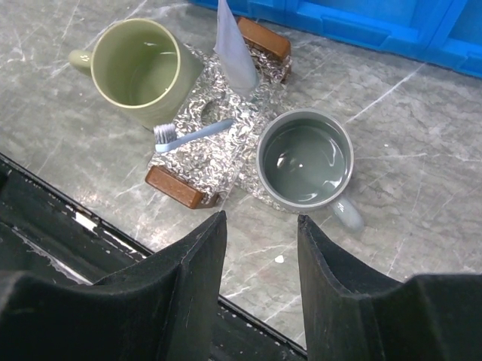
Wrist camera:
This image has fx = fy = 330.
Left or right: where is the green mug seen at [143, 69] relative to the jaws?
left
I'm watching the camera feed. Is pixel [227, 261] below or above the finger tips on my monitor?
below
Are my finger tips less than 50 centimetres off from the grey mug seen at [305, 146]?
yes
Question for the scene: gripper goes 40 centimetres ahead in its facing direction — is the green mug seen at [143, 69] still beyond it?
no
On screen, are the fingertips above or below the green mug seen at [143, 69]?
below
